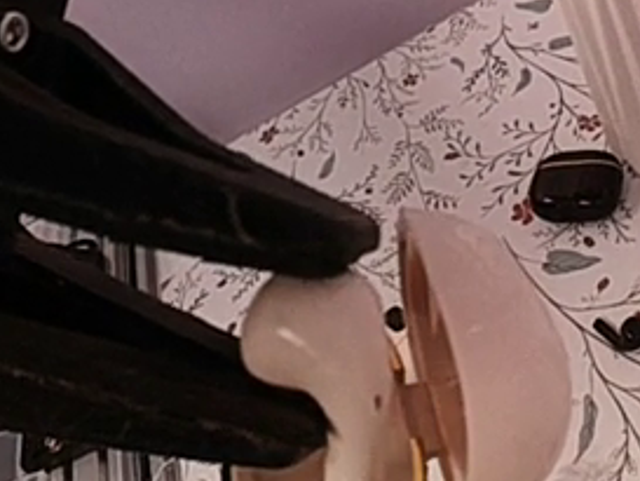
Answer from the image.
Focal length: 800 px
The extra depth of the spot at [395, 141] over the spot at [1, 174] is 48.8 cm.
The spot at [244, 26] sits 66.8 cm from the camera.
The spot at [584, 26] has a depth from the camera of 36.7 cm.
Along the camera's viewing axis, the spot at [416, 231] is 9.8 cm out.
The camera sees the spot at [221, 209] at a depth of 7.2 cm.
A string stretched from the spot at [1, 174] to the spot at [221, 209] would measure 2.2 cm.
